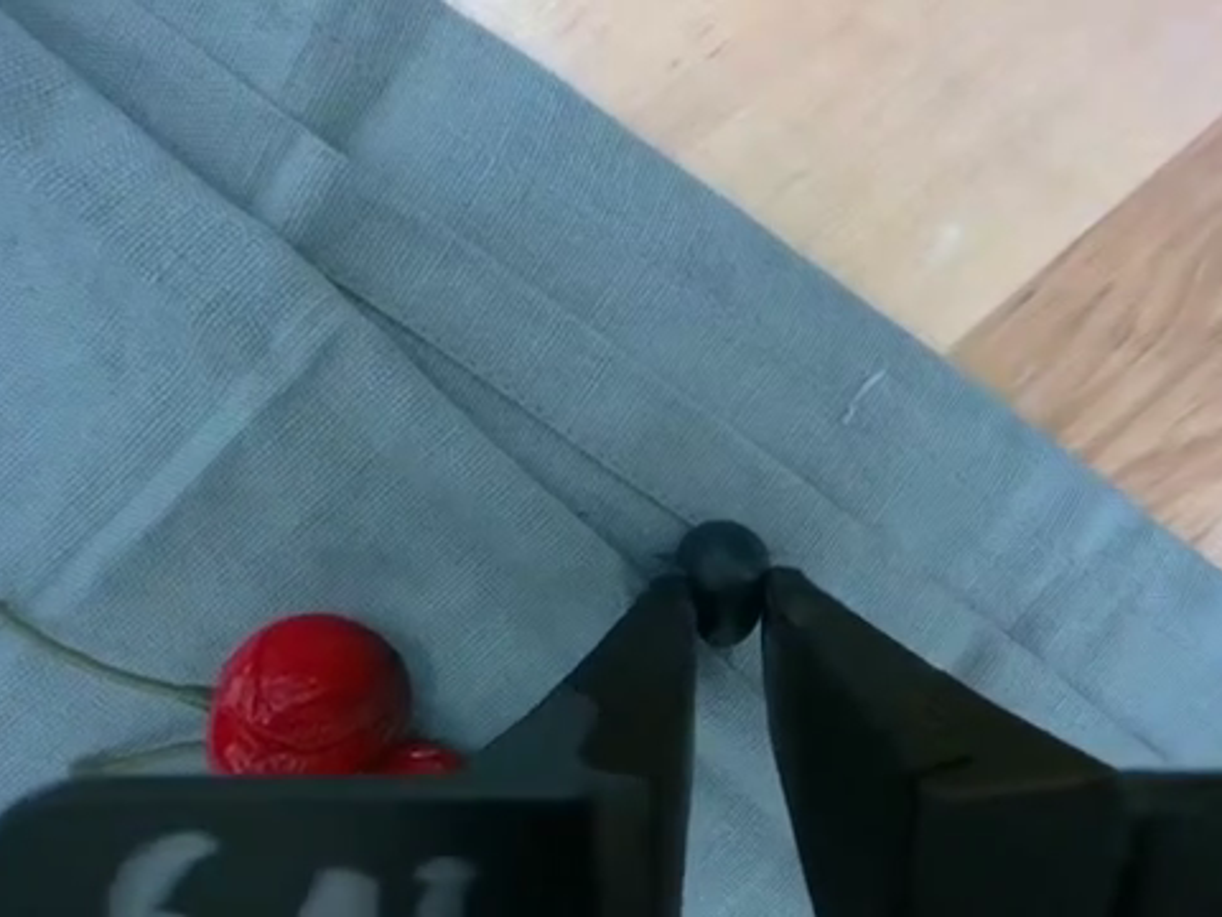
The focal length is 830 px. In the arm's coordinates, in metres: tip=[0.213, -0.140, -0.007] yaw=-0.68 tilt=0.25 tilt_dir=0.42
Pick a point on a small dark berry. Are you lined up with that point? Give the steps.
Small dark berry: pixel (721, 559)
Going straight down, the gripper lands at: (724, 610)
Gap right in the image ≈ -0.001 m
Gap up in the image ≈ 0.008 m
Image right, in the arm's axes = (cos(yaw), sin(yaw)) = (cos(-0.68), sin(-0.68)) = (0.778, -0.629)
Image up, in the arm's axes = (-sin(yaw), cos(yaw)) = (0.629, 0.778)
Move = gap right × image right + gap up × image up = -0.001 × (0.778, -0.629) + 0.008 × (0.629, 0.778) = (0.004, 0.007) m
Target = tip + move = (0.213, -0.140) + (0.004, 0.007) = (0.217, -0.133) m
Distance to move = √(0.004² + 0.007²) = 0.008 m
Lined up (within 0.02 m)? 0.008 < 0.02, so yes
